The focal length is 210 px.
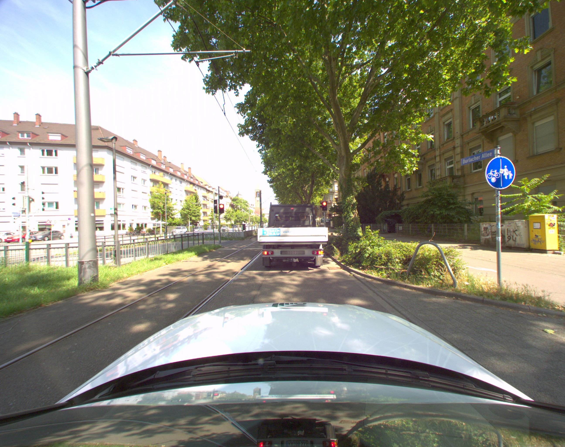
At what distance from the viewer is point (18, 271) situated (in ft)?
21.7

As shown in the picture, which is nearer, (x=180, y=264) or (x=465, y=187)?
(x=180, y=264)

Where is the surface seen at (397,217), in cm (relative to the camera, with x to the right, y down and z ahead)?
(1197, -54, 2285)

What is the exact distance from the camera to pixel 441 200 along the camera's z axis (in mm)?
13141

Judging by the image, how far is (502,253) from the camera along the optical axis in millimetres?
7805

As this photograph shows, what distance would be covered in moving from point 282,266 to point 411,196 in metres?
25.1

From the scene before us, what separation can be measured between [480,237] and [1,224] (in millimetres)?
59171

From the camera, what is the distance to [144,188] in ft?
151

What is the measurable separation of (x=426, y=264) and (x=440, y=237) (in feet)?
32.6

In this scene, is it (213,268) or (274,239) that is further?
(213,268)

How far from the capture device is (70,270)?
6.25 meters

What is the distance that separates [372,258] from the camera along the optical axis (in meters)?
6.31

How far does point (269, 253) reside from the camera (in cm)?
672

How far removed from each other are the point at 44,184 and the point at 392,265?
51.8m

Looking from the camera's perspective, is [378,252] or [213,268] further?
[213,268]

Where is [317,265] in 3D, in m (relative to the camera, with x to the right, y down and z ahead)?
(1.06, 1.48, 7.30)

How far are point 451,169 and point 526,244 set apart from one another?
50.6 feet

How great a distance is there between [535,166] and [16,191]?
62.1m

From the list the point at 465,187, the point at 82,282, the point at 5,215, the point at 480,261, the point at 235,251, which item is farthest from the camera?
the point at 5,215

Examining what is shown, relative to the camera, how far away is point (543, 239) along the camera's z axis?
24.1 feet

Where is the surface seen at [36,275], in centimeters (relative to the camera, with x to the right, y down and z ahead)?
(-693, 145, 587)

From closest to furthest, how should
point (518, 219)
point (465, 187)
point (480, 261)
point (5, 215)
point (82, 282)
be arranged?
point (82, 282) < point (480, 261) < point (518, 219) < point (465, 187) < point (5, 215)

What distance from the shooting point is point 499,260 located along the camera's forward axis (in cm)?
686
